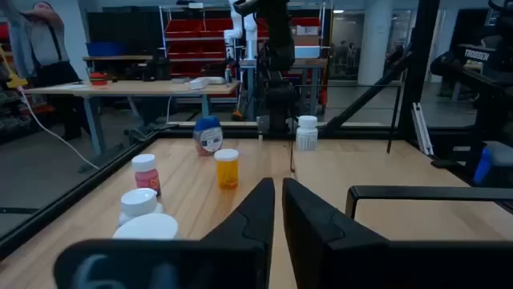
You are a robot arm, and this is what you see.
How big is the gap between the gripper tips and the pink bottle? Round it. Answer in a sentence.
Answer: The pink bottle is located 38 cm from the end effector's fingertips.
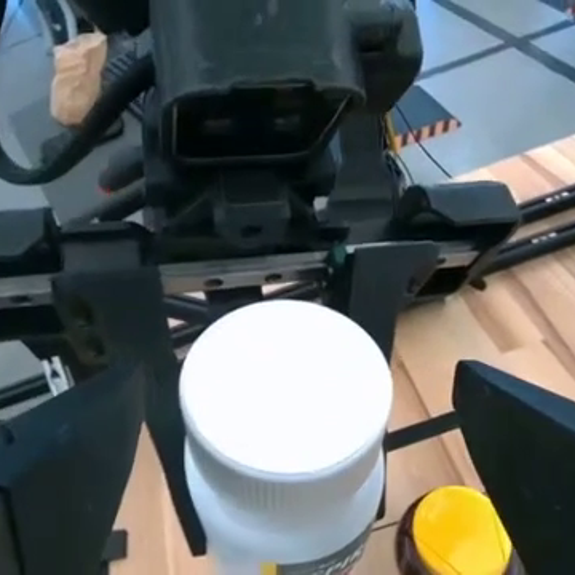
How big is the gap between the gripper tips and the yellow lid? Round it. Answer in a sentence.
Answer: The yellow lid is located 21 cm from the end effector's fingertips.
